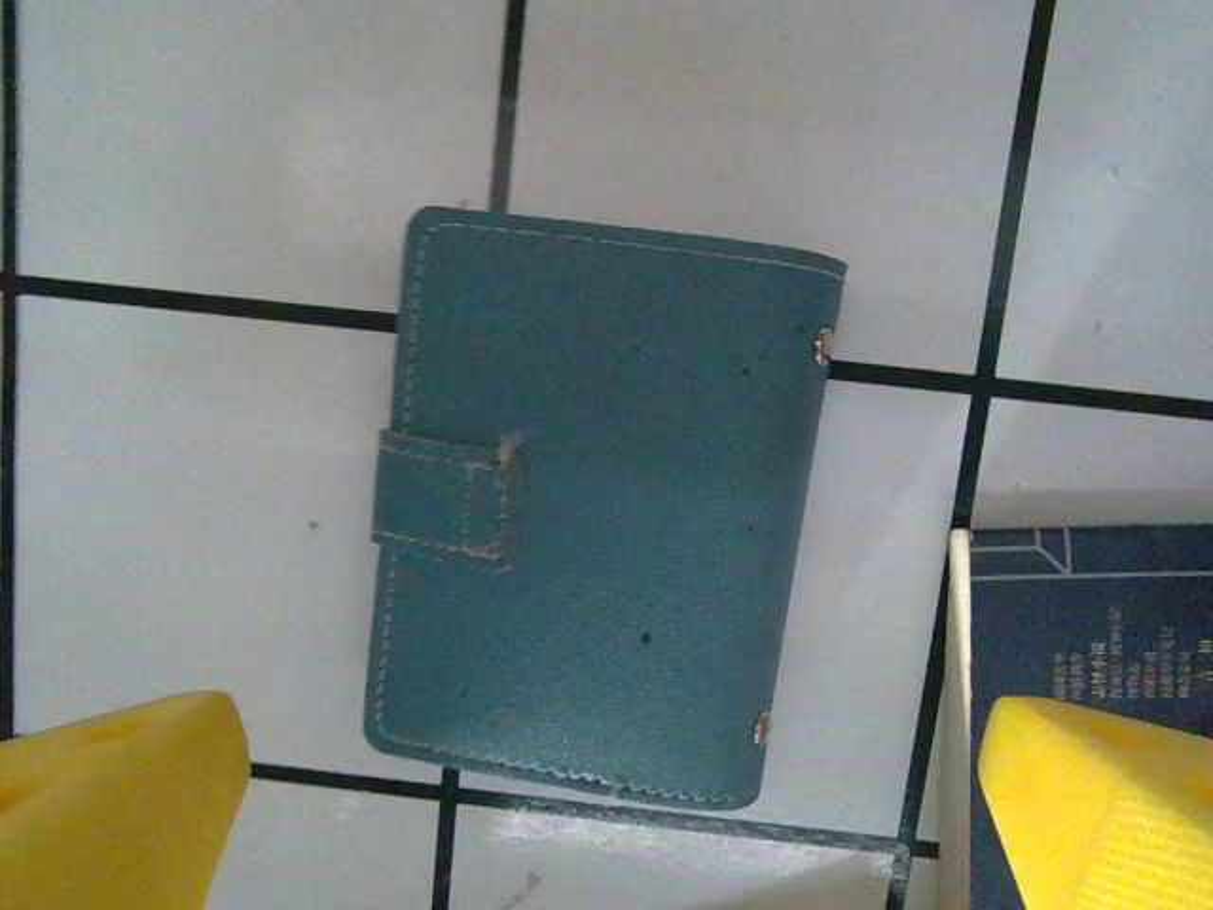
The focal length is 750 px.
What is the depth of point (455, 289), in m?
0.134
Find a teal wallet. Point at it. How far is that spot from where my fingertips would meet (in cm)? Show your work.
Where the fingertips would meet: at (614, 732), depth ≈ 9.4 cm
Teal wallet: at (607, 512), depth ≈ 13.7 cm
Forward = object depth - fingertip depth = 13.7 - 9.4 = 4.3 cm
Right of the fingertips ≈ -0.1 cm
Down from the fingertips ≈ -2.4 cm
Total distance = √(forward² + right² + down²) = √(4.3² + (-0.1)² + (-2.4)²) = 4.9 cm
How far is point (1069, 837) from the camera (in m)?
0.079
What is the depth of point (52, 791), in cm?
6.7
